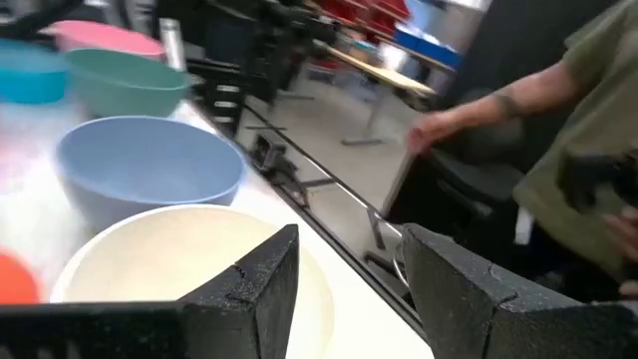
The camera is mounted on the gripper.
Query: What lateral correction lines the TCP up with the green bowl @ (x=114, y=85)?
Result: The lateral offset of the green bowl from the gripper fingertips is 0.266 meters to the left.
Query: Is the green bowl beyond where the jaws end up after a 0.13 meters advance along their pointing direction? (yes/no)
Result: Yes
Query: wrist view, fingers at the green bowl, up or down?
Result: To point straight at the green bowl, the robot's hand shifts in its camera picture up.
